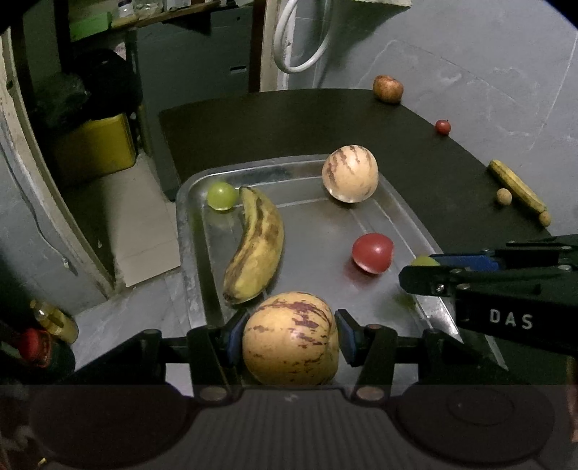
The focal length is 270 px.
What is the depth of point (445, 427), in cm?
4.1
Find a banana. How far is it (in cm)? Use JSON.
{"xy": [257, 250], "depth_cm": 16.9}
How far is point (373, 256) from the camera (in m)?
0.189
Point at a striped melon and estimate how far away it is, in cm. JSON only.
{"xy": [291, 344], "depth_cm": 11.1}
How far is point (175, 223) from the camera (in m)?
1.165
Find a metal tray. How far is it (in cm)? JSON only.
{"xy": [188, 231], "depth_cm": 19.4}
